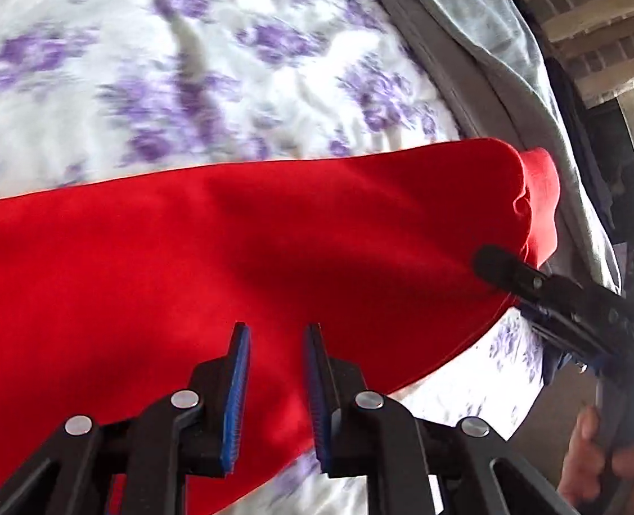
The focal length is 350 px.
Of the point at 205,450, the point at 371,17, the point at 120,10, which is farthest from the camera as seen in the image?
the point at 371,17

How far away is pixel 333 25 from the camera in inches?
8.99

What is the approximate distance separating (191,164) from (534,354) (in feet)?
1.259

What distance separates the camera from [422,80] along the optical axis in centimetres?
27.5

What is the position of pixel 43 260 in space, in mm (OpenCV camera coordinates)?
(-112, 2, 109)

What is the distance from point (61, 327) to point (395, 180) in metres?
0.178

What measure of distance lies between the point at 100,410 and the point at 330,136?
7.76 inches

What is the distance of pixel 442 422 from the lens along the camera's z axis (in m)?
0.233

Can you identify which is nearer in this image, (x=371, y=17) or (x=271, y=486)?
(x=271, y=486)

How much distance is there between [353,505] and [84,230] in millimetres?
224

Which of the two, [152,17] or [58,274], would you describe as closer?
[58,274]

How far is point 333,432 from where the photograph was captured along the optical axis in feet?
0.238

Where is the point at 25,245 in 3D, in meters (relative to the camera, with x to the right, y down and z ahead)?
(-0.119, -0.004, 0.104)

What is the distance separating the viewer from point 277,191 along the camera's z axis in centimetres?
16.6

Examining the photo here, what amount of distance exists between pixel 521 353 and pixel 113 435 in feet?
1.172

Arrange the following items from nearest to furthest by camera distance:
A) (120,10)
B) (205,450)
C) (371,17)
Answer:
(205,450)
(120,10)
(371,17)

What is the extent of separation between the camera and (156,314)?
13.0 centimetres

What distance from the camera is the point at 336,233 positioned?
0.169 meters

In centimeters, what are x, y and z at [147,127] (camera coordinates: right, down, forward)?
(-8.2, -6.5, 14.6)

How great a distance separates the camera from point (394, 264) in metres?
0.167

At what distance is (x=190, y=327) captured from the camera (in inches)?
5.40

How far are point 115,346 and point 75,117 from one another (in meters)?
0.109

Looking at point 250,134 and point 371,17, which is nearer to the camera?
point 250,134
